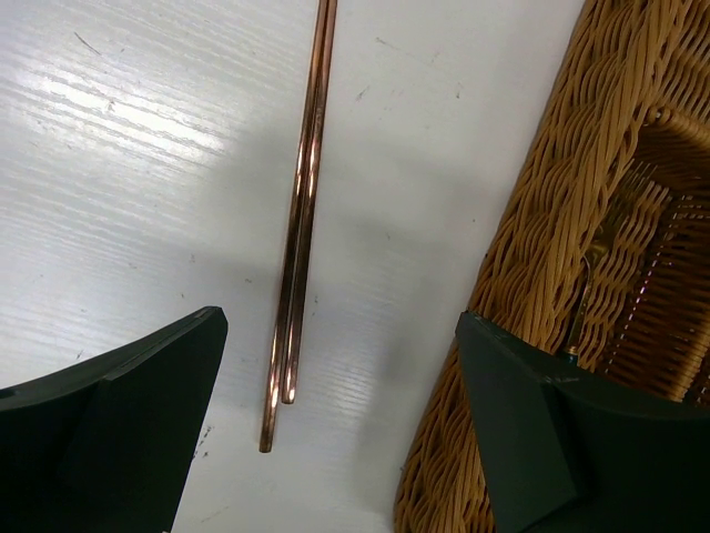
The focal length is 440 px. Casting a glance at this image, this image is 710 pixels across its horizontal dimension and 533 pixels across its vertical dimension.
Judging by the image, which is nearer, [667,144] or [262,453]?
[667,144]

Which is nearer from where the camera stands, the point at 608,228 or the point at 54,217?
the point at 54,217

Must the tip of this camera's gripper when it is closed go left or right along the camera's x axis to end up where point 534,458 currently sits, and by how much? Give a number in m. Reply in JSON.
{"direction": "right", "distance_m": 0.042}

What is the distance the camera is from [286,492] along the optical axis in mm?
242

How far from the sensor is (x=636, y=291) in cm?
26.0

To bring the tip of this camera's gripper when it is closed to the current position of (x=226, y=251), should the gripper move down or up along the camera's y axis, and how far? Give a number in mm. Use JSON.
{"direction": "up", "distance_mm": 26}

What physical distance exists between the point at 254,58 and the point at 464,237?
0.135 m

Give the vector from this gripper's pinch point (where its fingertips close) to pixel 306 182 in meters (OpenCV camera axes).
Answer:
(-0.017, -0.058, 0.058)

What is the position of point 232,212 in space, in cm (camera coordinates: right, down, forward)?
(-5.7, -2.7, 20.3)

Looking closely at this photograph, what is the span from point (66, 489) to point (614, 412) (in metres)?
0.087

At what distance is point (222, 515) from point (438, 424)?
128mm

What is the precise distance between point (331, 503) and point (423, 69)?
0.790 ft

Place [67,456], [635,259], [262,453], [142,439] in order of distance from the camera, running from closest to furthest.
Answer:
[67,456], [142,439], [262,453], [635,259]

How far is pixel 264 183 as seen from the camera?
204 millimetres

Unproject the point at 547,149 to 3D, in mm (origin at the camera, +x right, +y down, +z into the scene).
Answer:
(97, -61, 218)

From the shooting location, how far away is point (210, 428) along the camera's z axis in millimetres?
222

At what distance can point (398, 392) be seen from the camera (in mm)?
246

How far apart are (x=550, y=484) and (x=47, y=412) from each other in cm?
8.6

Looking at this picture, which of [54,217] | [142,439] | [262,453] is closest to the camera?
[142,439]

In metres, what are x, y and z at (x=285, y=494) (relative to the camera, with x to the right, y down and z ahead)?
(-0.039, 0.125, 0.242)

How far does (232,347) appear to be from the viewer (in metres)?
0.216

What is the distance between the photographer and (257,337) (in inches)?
8.60

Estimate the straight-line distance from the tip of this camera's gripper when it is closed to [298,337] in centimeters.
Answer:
7.7

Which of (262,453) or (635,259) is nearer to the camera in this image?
(262,453)

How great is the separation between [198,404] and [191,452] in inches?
0.52

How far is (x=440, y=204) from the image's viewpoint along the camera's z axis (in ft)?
0.748

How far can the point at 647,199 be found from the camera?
253 millimetres
